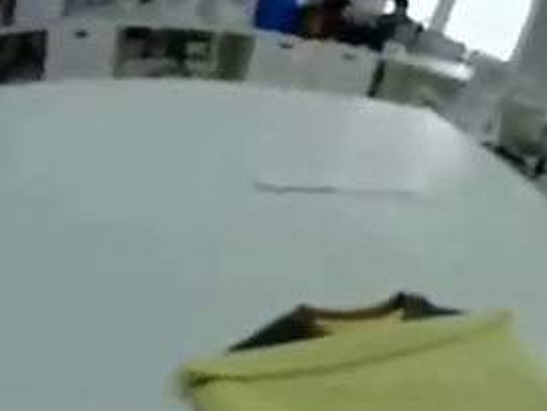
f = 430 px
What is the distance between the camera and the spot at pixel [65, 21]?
1996 millimetres.

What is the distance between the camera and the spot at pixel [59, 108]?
831 millimetres.

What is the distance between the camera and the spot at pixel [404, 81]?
3119 millimetres.

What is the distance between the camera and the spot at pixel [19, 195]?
527 millimetres.

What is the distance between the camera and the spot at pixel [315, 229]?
560 millimetres.

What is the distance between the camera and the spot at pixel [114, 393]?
301 millimetres.

